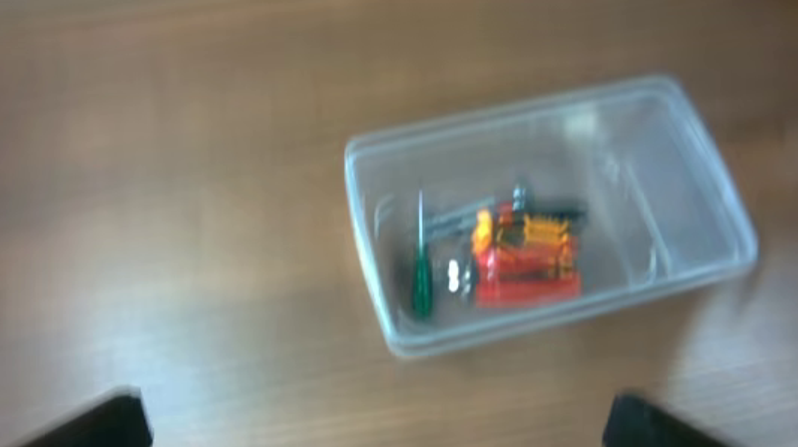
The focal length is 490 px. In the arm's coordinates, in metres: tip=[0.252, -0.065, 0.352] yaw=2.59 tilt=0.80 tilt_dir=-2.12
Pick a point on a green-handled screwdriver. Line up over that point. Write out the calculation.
Green-handled screwdriver: at (421, 263)
Where the gripper would land: (381, 416)
Offset right in the image ≈ 0.039 m
Offset up in the image ≈ 0.143 m
Image right, in the arm's axes = (cos(yaw), sin(yaw)) = (cos(2.59), sin(2.59)) = (-0.852, 0.524)
Image up, in the arm's axes = (-sin(yaw), cos(yaw)) = (-0.524, -0.852)
Move = offset right · image right + offset up · image up = 0.039 · (-0.852, 0.524) + 0.143 · (-0.524, -0.852) = (-0.108, -0.101) m
Target = tip + move = (0.252, -0.065) + (-0.108, -0.101) = (0.144, -0.166) m
Distance to move = √((-0.108)² + (-0.101)²) = 0.148 m
Lined up before the move (within 0.02 m)? 0.148 ≥ 0.02, so no
